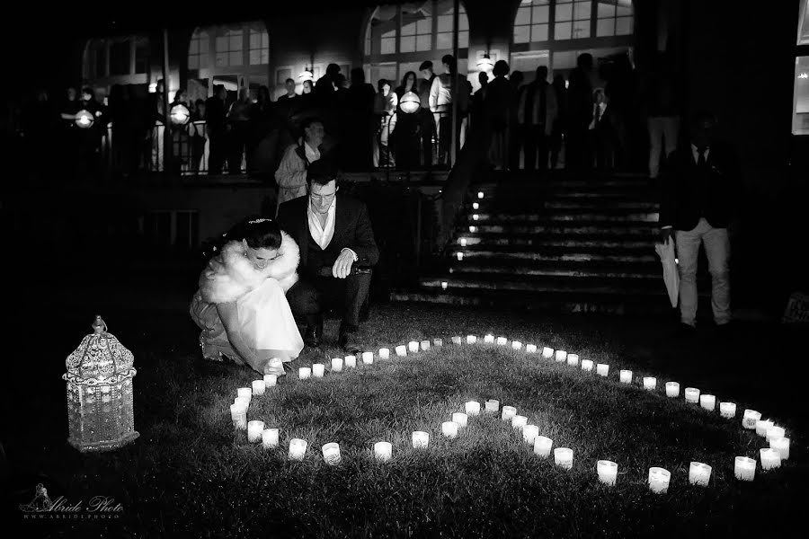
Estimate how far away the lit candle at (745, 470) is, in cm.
315.2
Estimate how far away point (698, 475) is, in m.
3.066
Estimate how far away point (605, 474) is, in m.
2.994
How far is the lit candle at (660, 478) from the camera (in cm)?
294.9
